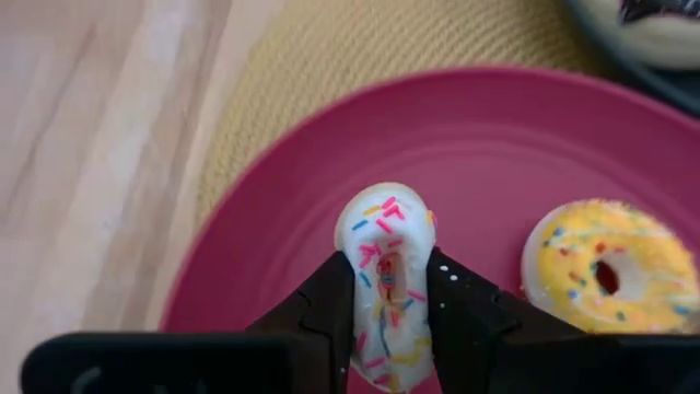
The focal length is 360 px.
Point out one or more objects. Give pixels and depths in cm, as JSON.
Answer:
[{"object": "yellow donut", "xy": [596, 278], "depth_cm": 10.6}, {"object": "white-sprinkled donut", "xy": [385, 287], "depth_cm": 9.1}]

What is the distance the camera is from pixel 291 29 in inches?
6.82

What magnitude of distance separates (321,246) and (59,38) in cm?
18.3

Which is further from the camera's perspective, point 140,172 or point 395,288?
point 140,172

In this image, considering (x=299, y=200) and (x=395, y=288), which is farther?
(x=299, y=200)

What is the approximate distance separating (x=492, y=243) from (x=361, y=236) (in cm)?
5.4

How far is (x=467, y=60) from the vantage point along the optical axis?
158 millimetres

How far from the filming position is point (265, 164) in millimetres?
119

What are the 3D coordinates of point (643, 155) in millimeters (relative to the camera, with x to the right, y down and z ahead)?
(98, -15, 119)

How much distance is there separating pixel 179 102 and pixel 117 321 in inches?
3.78

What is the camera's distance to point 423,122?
0.13 m

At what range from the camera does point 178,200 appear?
14.5cm

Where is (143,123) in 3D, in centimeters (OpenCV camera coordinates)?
(-9.5, -3.5, 16.0)

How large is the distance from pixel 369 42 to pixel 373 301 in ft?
0.41

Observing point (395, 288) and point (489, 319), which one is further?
point (395, 288)

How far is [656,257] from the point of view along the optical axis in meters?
0.10

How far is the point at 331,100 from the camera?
155 millimetres

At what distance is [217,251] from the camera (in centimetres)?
11.1
